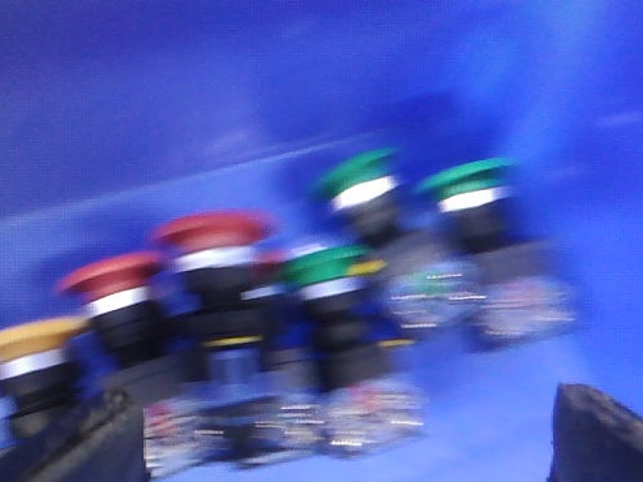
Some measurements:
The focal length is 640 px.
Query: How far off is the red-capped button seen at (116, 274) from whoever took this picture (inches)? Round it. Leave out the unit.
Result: 8
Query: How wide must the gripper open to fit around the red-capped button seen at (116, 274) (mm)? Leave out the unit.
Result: 11
